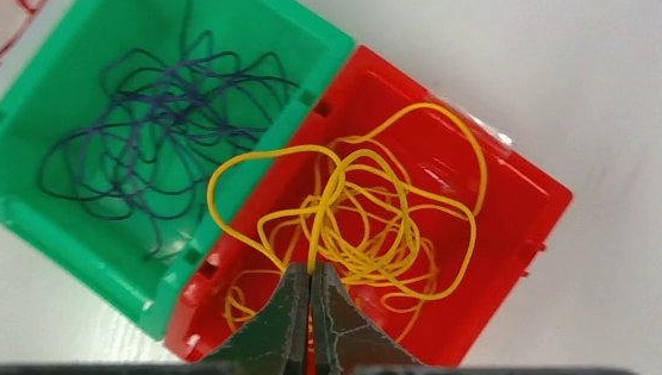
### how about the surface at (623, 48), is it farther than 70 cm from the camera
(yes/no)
no

